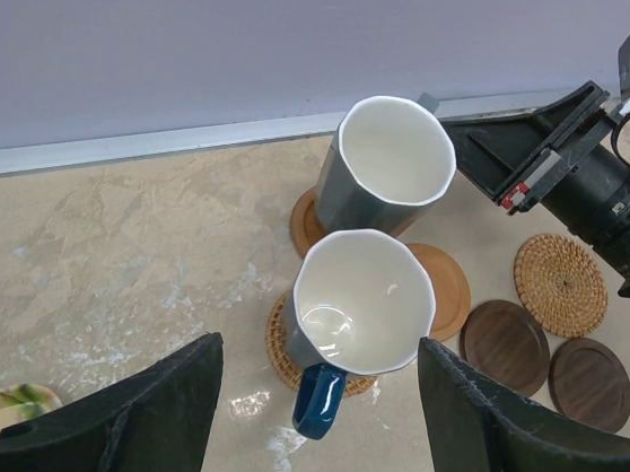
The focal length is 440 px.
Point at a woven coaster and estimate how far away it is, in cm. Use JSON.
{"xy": [558, 277], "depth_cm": 43.6}
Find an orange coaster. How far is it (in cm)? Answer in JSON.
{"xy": [451, 285], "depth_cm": 39.6}
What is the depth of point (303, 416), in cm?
24.2
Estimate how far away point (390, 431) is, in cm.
34.6
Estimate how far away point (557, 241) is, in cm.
45.0
